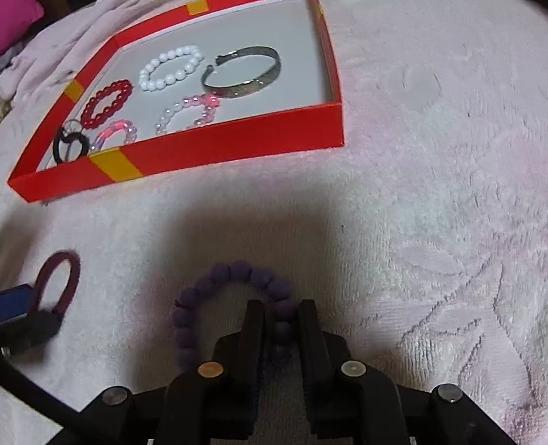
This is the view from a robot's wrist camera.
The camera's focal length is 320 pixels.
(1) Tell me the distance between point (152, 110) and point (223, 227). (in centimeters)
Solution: Around 13.4 cm.
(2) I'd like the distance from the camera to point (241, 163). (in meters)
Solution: Around 0.176 m.
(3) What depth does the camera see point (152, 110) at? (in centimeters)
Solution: Around 22.4 cm.
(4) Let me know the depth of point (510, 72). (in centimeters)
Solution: Around 18.7 cm.
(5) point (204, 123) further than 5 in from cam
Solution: Yes.
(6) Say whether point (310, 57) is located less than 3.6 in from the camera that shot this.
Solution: No.
